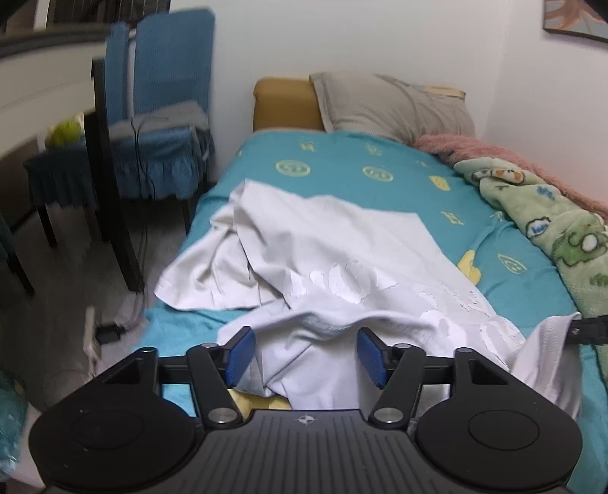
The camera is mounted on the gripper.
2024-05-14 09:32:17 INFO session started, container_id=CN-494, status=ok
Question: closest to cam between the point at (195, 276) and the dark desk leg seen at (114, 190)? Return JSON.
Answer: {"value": "point at (195, 276)"}

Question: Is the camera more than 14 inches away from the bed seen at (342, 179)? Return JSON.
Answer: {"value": true}

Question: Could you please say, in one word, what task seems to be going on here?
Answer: Folding

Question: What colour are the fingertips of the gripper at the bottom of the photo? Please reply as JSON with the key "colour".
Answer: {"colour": "blue"}

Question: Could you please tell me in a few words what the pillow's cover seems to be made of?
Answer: Woven fabric

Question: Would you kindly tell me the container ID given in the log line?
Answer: CN-494

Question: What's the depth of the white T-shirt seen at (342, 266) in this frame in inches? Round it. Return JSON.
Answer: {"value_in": 10}

